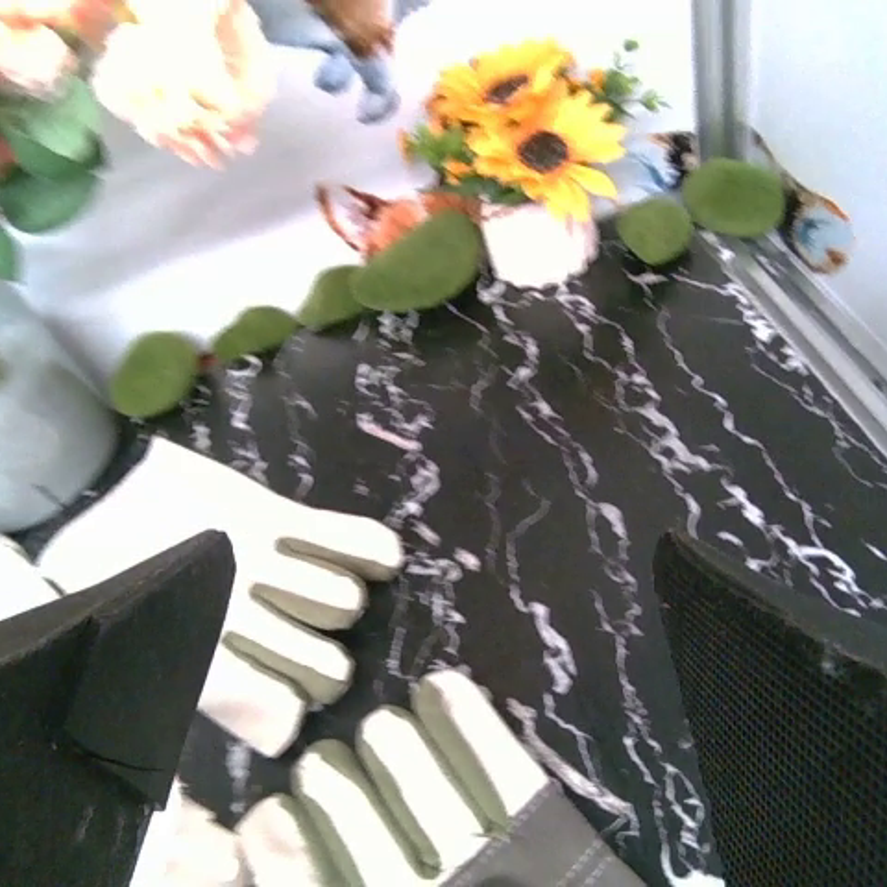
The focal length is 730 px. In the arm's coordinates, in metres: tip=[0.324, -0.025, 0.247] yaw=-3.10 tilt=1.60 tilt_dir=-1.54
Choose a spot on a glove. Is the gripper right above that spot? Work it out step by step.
Glove: at (303, 558)
Spot straight below the gripper: (602, 833)
Error right in the image ≈ -0.159 m
Error up in the image ≈ 0.164 m
Image right, in the arm's axes = (cos(yaw), sin(yaw)) = (cos(-3.10), sin(-3.10)) = (-0.999, -0.042)
Image up, in the arm's axes = (-sin(yaw), cos(yaw)) = (0.042, -0.999)
Move = error right × image right + error up × image up = -0.159 × (-0.999, -0.042) + 0.164 × (0.042, -0.999) = (0.166, -0.157) m
Target = tip + move = (0.324, -0.025) + (0.166, -0.157) = (0.490, -0.182) m
Length of the move = √(0.166² + (-0.157)²) = 0.228 m
Lined up (within 0.02 m)? 0.228 ≥ 0.02, so no
